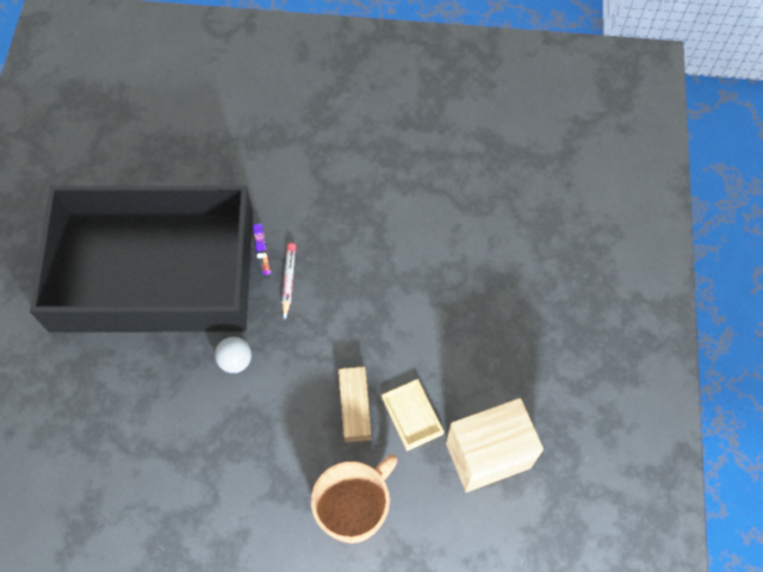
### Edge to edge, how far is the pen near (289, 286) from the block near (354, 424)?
roughly 0.098 meters

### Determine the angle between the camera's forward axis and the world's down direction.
roughly 24°

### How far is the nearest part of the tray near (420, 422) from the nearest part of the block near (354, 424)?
roughly 0.017 meters

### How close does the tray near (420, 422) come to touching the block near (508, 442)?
roughly 0.012 meters

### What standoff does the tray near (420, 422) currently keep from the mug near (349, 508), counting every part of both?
roughly 0.029 meters

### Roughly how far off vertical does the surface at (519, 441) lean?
roughly 90°

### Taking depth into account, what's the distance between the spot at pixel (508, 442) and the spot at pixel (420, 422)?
roughly 0.132 meters

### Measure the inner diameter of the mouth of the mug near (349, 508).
roughly 0.075 meters

